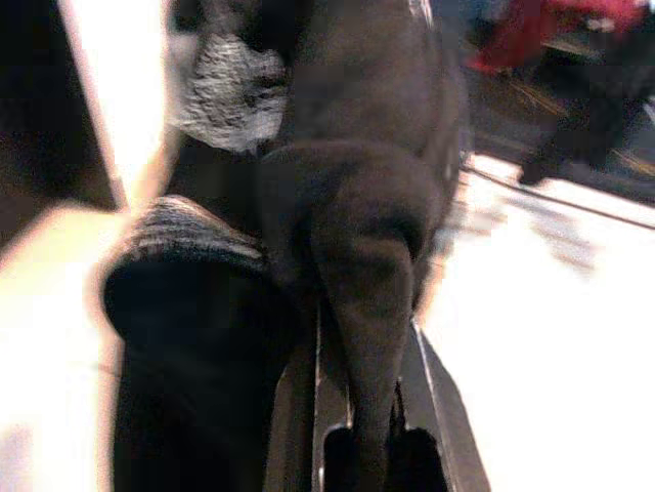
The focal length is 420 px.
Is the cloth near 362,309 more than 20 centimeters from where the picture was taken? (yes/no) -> No.
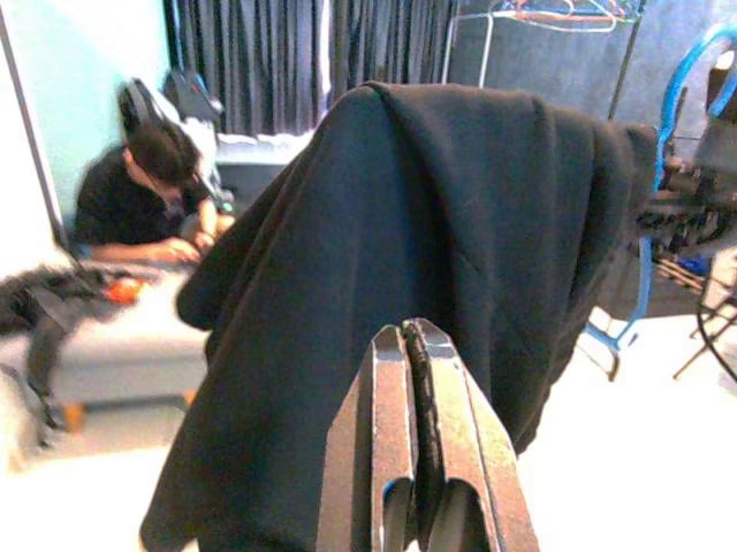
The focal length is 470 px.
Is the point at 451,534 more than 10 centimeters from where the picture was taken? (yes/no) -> No.
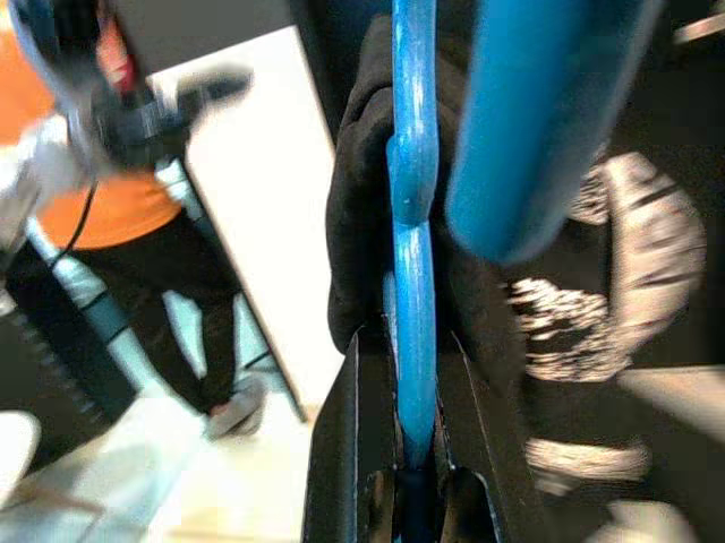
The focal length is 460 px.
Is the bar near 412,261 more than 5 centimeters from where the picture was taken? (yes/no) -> Yes.
